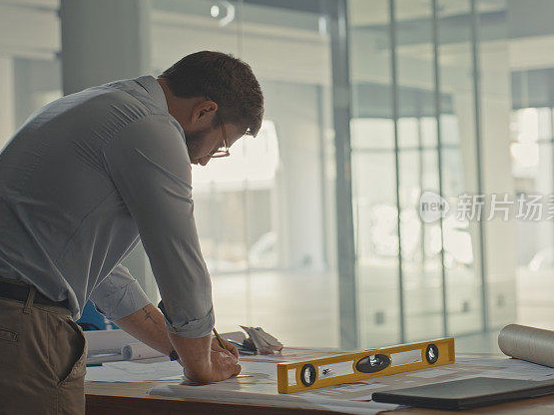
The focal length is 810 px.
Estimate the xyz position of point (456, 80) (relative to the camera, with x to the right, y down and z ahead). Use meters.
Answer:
(1.45, -1.03, 6.62)

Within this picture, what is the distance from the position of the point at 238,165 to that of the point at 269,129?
504mm

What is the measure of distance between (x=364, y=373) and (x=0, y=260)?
74cm

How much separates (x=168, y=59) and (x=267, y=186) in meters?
1.67

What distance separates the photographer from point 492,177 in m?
6.50

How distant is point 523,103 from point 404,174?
1105 mm

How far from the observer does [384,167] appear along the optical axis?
6.51 m

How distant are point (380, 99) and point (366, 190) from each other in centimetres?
74

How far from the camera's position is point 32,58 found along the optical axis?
311 inches

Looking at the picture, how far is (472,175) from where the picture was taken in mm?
6532

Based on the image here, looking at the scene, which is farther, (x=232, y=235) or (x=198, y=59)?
(x=232, y=235)

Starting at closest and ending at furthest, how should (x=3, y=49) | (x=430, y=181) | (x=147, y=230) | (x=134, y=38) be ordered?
(x=147, y=230), (x=134, y=38), (x=430, y=181), (x=3, y=49)

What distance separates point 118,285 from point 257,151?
6.08 meters

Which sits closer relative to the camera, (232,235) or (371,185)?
(371,185)

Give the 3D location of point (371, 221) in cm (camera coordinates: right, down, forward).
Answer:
(76, 12, 653)

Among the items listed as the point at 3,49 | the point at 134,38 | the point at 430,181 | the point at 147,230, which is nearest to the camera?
the point at 147,230

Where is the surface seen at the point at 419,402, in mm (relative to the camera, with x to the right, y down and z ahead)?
(231, 317, 1323)

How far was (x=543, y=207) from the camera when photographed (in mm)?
6184

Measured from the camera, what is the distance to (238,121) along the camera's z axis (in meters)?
1.59

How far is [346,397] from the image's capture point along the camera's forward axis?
1421mm

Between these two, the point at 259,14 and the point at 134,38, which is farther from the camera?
the point at 259,14

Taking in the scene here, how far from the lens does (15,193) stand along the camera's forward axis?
1.39 m

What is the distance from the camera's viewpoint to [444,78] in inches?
260
